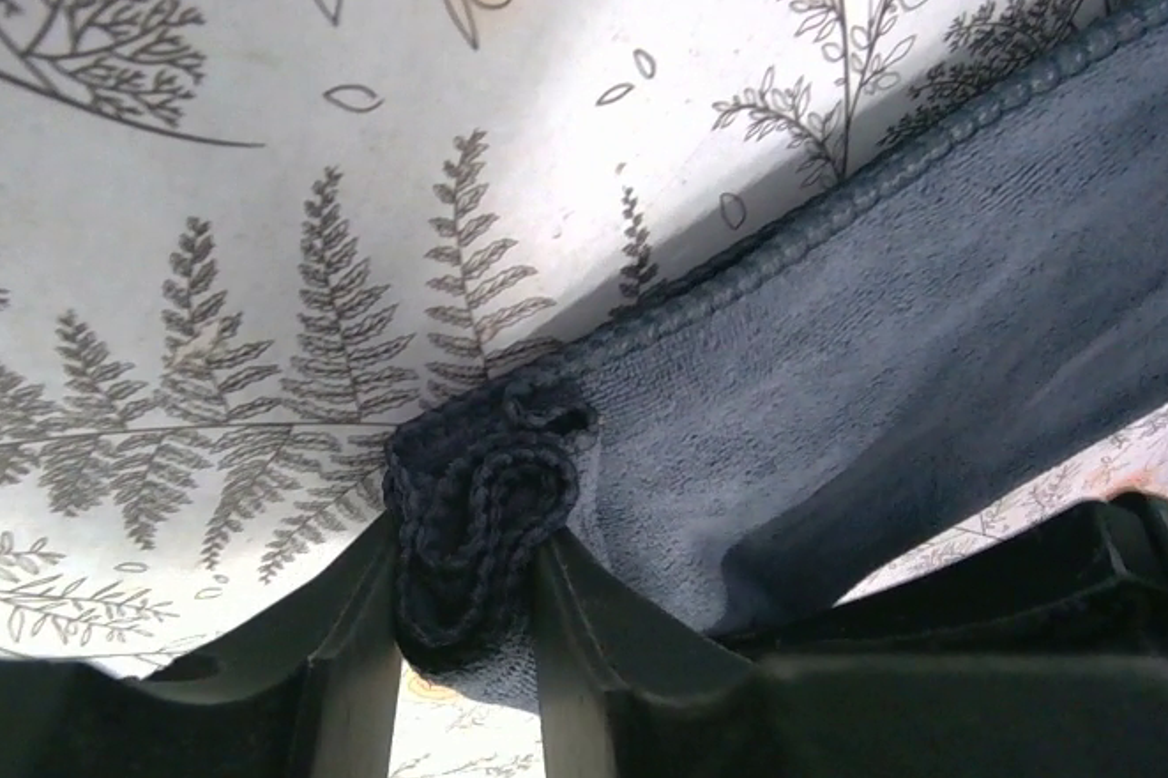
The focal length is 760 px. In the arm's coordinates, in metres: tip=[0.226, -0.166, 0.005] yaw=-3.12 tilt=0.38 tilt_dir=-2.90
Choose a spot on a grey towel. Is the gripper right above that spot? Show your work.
Grey towel: pixel (974, 310)
Spot straight below the gripper: (458, 502)
Offset right in the image: about 0.113 m
Offset up in the image: about 0.025 m
Image right, in the arm's axes = (cos(yaw), sin(yaw)) = (cos(-3.12), sin(-3.12)) = (-1.000, -0.022)
Image up, in the arm's axes = (-sin(yaw), cos(yaw)) = (0.022, -1.000)
Move = offset right * image right + offset up * image up = 0.113 * (-1.000, -0.022) + 0.025 * (0.022, -1.000) = (-0.112, -0.027) m
New position = tip + move = (0.226, -0.166) + (-0.112, -0.027) = (0.114, -0.193) m
Distance to move = sqrt((-0.112)^2 + (-0.027)^2) = 0.115 m
Lined up (within 0.02 m)? 0.115 >= 0.02, so no
